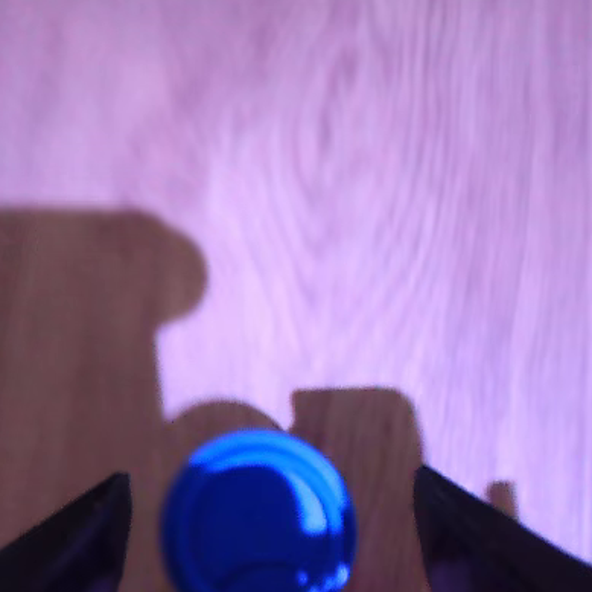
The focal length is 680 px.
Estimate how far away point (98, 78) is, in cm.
18.6
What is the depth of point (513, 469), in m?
0.170
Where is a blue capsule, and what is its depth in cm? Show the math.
Position in the image: (256, 533)
Endpoints: (160, 532), (355, 532)
Size in the image = 355 − 160 = 195 px
Actual size ≈ 3.7 cm
Depth = focal length × actual size / size in the image = 680 × 3.7 / 195 = 12.9 cm
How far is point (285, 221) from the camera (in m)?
0.180
